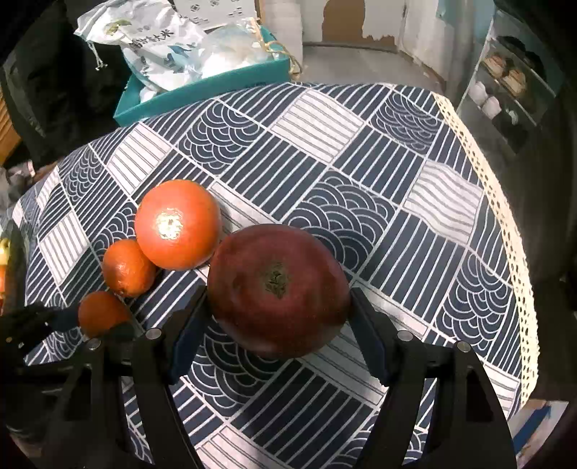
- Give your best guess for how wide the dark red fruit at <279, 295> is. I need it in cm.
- Approx. 6.7 cm
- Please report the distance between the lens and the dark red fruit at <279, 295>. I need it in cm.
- Approx. 8.6 cm
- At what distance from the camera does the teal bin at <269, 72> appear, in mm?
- Approx. 318 mm
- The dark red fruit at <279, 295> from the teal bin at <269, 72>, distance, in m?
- Approx. 0.386 m
